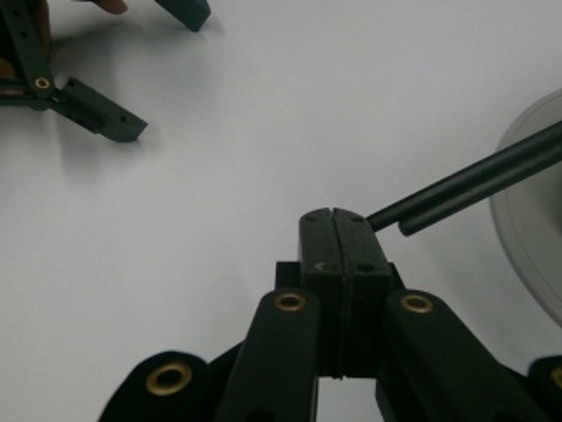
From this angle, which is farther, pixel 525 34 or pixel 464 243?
pixel 525 34

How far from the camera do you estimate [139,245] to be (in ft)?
0.60

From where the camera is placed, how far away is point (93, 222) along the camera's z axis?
0.633ft

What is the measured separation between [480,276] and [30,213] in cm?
21.8

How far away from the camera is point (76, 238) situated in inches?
7.46

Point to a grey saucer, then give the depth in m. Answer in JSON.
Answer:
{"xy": [536, 255], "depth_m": 0.153}

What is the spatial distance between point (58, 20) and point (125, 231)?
19.2 cm

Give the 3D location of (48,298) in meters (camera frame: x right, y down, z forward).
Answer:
(-0.106, 0.040, 0.176)

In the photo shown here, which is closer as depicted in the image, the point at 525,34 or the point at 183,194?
the point at 183,194

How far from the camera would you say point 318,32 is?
240 mm

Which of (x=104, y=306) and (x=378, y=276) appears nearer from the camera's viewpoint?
(x=378, y=276)

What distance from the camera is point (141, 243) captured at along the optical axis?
0.18m

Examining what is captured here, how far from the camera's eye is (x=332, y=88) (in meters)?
0.22

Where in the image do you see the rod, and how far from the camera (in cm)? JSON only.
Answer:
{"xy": [517, 159], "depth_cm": 8.4}

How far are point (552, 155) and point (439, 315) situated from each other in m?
0.05

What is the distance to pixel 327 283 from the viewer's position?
0.245 feet

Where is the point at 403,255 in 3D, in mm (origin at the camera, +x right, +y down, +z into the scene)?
(53, 19, 165)

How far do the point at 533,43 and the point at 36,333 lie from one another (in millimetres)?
298

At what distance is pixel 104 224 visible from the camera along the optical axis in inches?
7.53
